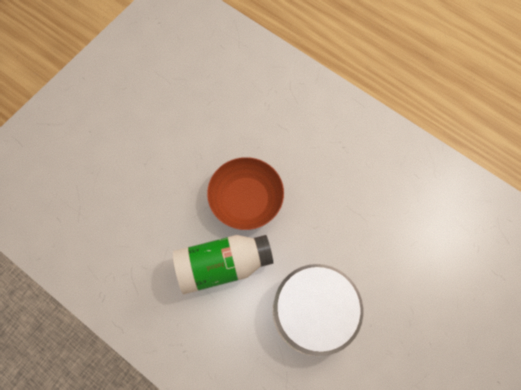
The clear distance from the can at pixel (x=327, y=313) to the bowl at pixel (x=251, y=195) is 5.5 centimetres.
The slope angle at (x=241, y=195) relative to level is 0 deg.
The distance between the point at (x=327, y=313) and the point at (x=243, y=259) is 9.3 centimetres.
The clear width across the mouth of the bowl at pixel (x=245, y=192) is 7.8 centimetres.
